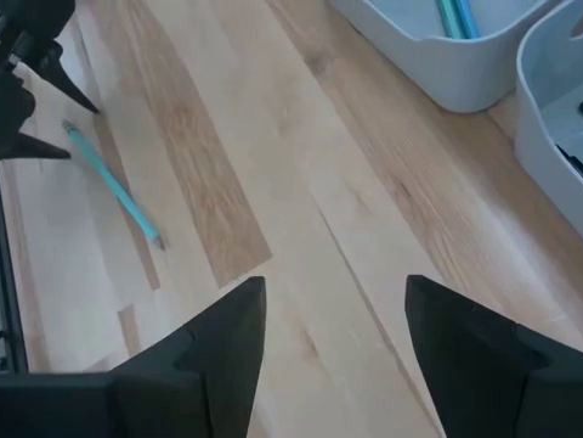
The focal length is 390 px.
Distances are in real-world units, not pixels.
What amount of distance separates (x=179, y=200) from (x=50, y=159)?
165 millimetres

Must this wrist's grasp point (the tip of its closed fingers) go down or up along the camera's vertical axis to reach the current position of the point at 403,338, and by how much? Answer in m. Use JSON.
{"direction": "down", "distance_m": 0.050}

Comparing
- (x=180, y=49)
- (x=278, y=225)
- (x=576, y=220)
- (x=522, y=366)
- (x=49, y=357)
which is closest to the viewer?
(x=522, y=366)

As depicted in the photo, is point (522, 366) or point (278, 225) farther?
point (278, 225)

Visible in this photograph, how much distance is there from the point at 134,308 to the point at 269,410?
130mm

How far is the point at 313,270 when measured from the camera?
256mm

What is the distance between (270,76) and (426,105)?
12.4cm

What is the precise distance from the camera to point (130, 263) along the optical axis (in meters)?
0.312

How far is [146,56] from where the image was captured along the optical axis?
0.369m

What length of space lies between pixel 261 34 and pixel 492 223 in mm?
231

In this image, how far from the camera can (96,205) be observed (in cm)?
34.2

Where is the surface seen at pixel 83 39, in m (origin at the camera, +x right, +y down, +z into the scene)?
(-0.217, -0.186, 0.411)

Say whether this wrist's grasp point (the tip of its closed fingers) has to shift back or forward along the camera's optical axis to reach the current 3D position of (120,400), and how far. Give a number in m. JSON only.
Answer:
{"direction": "back", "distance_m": 0.072}

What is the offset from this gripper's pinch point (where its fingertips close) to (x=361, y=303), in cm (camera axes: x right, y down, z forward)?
(3.0, 3.2, 13.1)

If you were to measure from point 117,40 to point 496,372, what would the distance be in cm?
43.5

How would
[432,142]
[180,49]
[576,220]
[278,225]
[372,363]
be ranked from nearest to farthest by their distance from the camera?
[576,220], [372,363], [432,142], [278,225], [180,49]

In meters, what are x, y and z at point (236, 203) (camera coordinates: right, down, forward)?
(-0.040, -0.011, 0.291)

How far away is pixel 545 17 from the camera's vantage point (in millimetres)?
160

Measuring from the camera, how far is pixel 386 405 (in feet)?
0.721

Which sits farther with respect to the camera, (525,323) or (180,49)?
(180,49)

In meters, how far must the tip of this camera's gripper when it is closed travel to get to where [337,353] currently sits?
0.143

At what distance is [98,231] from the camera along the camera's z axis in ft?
1.092

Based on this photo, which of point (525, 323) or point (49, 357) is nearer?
point (525, 323)

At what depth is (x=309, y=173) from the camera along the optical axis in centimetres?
27.6

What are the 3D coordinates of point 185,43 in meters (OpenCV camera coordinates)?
(-0.095, -0.158, 0.355)

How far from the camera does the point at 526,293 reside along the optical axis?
0.686 feet

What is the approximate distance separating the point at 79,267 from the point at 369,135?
0.258 metres
